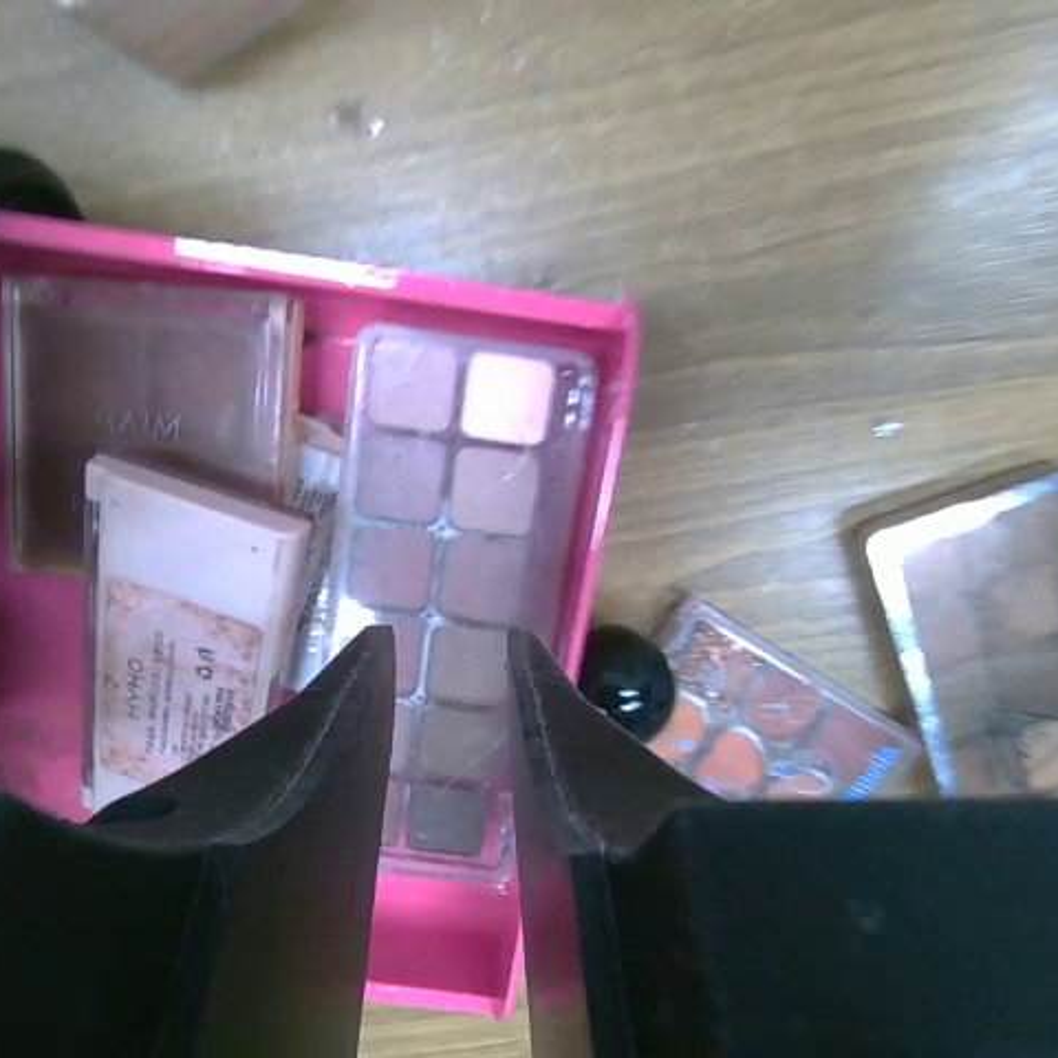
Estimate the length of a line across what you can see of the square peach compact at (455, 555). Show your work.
Real size: about 13.0 cm
Opposite edges: (422, 874), (478, 339)
Apparent size = sqrt((478 - 422)^2 + (874 - 339)^2) = 538 px
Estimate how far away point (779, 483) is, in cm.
21.6
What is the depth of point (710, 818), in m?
0.03
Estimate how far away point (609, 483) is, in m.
0.17
